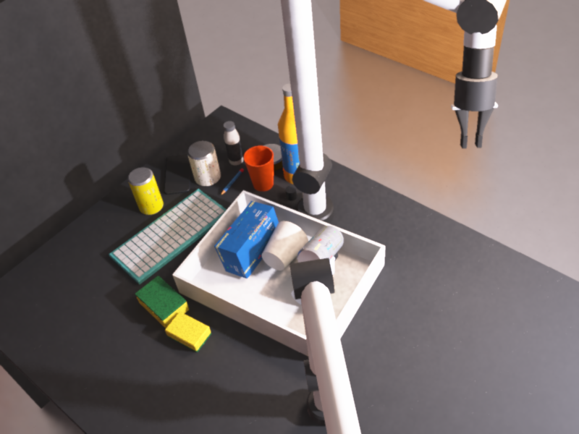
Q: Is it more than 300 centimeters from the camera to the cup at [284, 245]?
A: nope
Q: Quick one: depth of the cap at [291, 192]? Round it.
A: The cap at [291, 192] sits about 165 centimeters away.
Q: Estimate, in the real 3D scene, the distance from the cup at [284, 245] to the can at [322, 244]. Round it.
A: Straight line: 12 centimeters.
